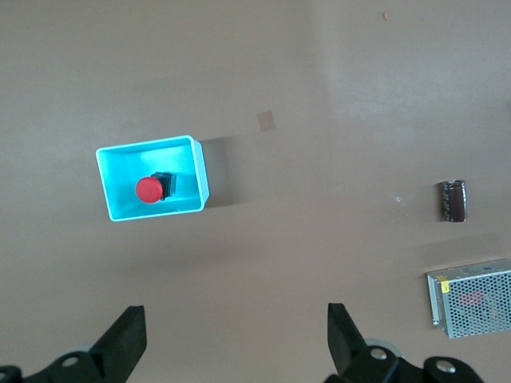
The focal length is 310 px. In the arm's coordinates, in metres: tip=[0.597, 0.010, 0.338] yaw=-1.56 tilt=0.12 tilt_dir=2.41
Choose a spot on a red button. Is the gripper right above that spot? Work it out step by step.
Red button: pixel (149, 189)
Spot straight below the gripper: (268, 196)
Offset right in the picture ~ -0.164 m
Offset up in the picture ~ 0.024 m
Picture right, in the arm's axes = (cos(yaw), sin(yaw)) = (cos(-1.56), sin(-1.56)) = (0.011, -1.000)
Picture up, in the arm's axes = (-sin(yaw), cos(yaw)) = (1.000, 0.011)
Move = offset right * picture right + offset up * picture up = -0.164 * (0.011, -1.000) + 0.024 * (1.000, 0.011) = (0.022, 0.164) m
Goal = tip + move = (0.597, 0.010) + (0.022, 0.164) = (0.619, 0.174) m
Length of the move = sqrt(0.022**2 + 0.164**2) = 0.165 m
Lined up (within 0.02 m)? 0.165 >= 0.02, so no
